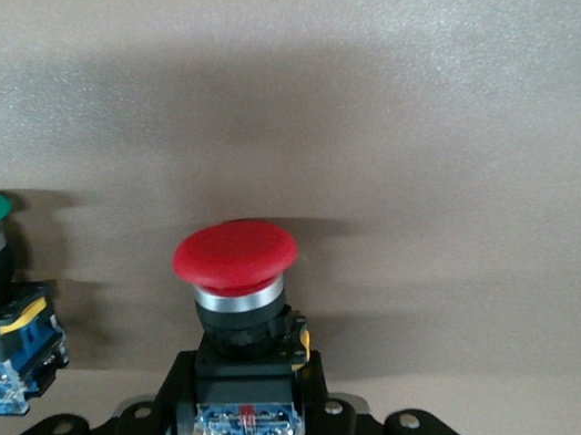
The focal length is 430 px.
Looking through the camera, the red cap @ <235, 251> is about 136 mm away.
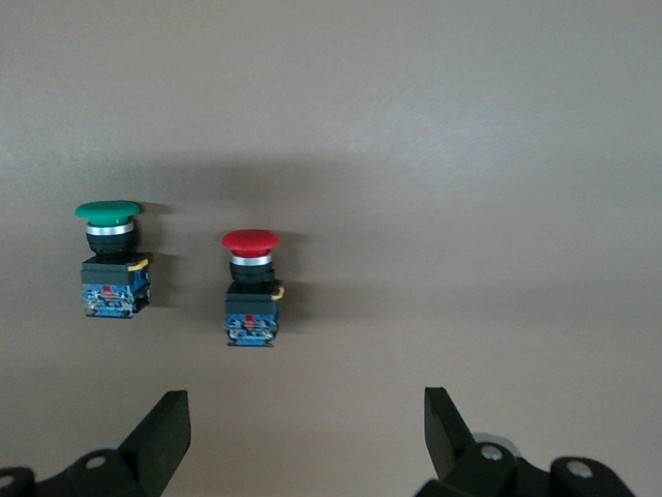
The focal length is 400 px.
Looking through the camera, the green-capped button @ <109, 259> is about 275 mm away.
